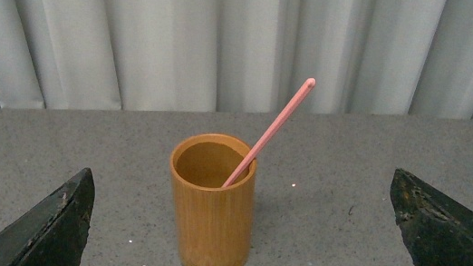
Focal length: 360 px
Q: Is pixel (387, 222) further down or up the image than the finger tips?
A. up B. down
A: B. down
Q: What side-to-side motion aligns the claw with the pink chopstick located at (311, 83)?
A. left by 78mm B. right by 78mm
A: B. right by 78mm
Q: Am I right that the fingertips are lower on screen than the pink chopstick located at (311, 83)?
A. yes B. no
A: A. yes
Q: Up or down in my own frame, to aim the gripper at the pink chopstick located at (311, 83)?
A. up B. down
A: B. down
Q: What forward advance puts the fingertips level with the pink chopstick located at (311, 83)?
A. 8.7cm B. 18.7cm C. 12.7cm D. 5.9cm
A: B. 18.7cm
